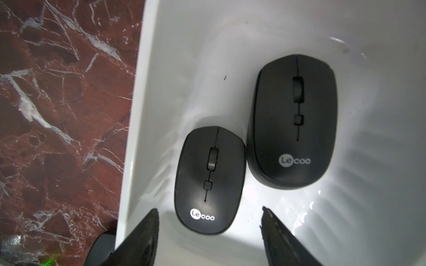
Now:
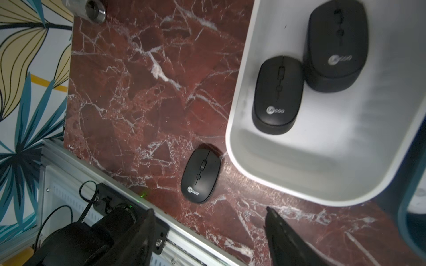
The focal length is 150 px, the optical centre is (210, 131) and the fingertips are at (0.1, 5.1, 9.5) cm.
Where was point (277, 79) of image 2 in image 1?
[206, 170]
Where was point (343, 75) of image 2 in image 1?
[298, 183]
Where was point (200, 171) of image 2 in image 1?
out of view
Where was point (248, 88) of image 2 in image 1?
[170, 162]
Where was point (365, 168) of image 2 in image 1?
out of view
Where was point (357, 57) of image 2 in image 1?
[318, 160]
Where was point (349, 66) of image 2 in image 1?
[306, 173]
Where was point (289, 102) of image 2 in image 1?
[221, 209]
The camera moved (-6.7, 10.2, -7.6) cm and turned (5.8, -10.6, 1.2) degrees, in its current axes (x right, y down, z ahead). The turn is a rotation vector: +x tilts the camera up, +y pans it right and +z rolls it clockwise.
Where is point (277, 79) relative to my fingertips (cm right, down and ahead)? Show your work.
Match in image 1: (206, 170)
Lens distortion: small
With the camera's turn undone = (206, 170) rotated by (-5.8, 10.6, -1.2) degrees = (235, 187)
Shift in y = 187 - 79 = 108 px
Pixels from centre = 187 - 131 = 56 px
Depth = (focal length * move down - pixels from centre * move ahead) / shift = (150 * 10.2 - 56 * (-7.6)) / 108 = (1530 - (-425.6)) / 108 = 1955.6 / 108 = 18.1 cm
Right of the camera: about 8.2 cm
Down from the camera: about -5.9 cm
Offset = (right, down, depth) - fingertips = (8.2, -5.9, 18.1) - (0.1, 5.1, 9.5) = (8.1, -11.0, 8.6) cm
Between the fingers? no
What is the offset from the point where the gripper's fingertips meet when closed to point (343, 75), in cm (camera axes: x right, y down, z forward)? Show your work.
Match in image 1: (298, 183)
Lens distortion: small
With the camera's turn undone = (298, 183) rotated by (-5.8, 10.6, -1.2) degrees = (347, 207)
Shift in y = 207 - 75 = 132 px
Pixels from centre = 207 - 131 = 76 px
Depth = (focal length * move down - pixels from centre * move ahead) / shift = (150 * 10.2 - 76 * (-7.6)) / 132 = (1530 - (-577.6)) / 132 = 2107.6 / 132 = 16.0 cm
Right of the camera: about 14.3 cm
Down from the camera: about -5.6 cm
Offset = (right, down, depth) - fingertips = (14.3, -5.6, 16.0) - (0.1, 5.1, 9.5) = (14.2, -10.7, 6.5) cm
Between the fingers? no
